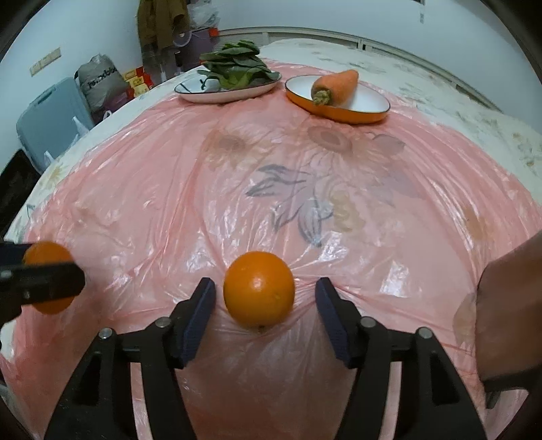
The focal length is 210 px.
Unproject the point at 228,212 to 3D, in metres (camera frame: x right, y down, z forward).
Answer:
(-0.027, -0.010, 0.147)

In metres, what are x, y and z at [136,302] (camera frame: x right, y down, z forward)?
(-0.086, 0.050, 0.112)

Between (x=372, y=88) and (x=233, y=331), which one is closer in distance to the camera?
(x=233, y=331)

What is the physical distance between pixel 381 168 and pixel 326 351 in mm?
168

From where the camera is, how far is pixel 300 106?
0.817 feet

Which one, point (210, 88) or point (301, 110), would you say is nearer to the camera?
point (301, 110)

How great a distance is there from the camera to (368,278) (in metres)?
0.117

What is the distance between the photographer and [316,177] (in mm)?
165

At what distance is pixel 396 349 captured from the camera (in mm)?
60

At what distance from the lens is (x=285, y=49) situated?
0.567 meters

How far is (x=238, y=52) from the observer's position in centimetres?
24.0

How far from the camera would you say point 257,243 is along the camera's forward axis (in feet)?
0.436

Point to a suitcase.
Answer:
(50, 118)

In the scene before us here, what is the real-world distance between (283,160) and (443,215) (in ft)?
0.538

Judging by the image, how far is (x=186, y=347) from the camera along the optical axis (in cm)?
6.7

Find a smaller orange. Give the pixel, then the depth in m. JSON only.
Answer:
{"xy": [259, 288], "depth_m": 0.096}

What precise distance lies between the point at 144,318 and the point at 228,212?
0.094 m

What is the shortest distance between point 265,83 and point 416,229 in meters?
0.291

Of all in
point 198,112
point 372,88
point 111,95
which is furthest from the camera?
point 111,95
